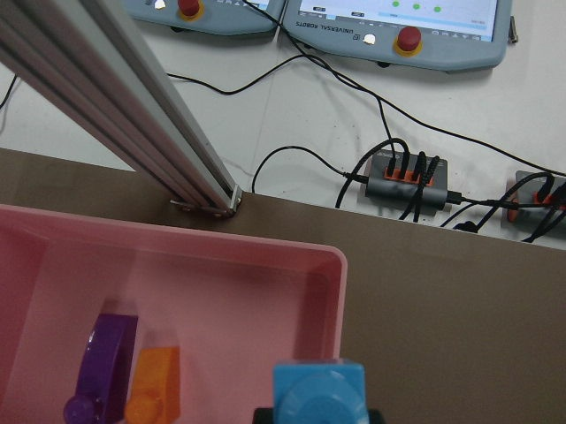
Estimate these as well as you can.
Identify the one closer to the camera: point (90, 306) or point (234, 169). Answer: point (90, 306)
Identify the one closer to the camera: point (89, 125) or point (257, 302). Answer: point (89, 125)
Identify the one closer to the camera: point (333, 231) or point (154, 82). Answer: point (154, 82)
